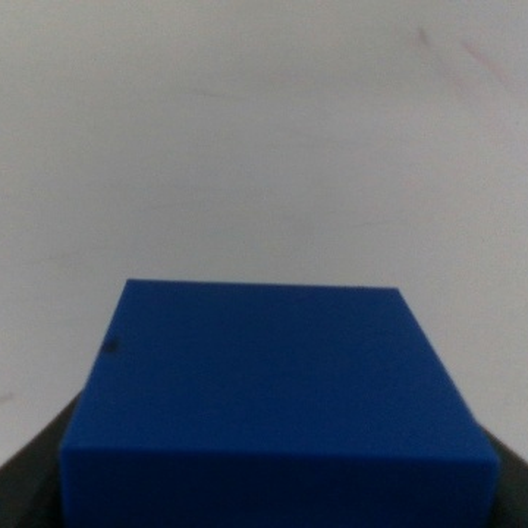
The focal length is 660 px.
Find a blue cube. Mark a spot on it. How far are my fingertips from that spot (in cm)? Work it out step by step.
Where the fingertips would meet: at (258, 439), depth ≈ 11.9 cm
Blue cube: at (272, 412), depth ≈ 9.4 cm
Forward = object depth - fingertip depth = 9.4 - 11.9 = -2.5 cm
Right of the fingertips ≈ 0.1 cm
Down from the fingertips ≈ -1.0 cm
Straight-line distance = sqrt(forward^2 + right^2 + down^2) = sqrt((-2.5)^2 + 0.1^2 + (-1.0)^2) = 2.7 cm
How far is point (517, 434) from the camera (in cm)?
25.6
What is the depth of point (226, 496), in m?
0.086
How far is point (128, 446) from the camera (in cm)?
8.4
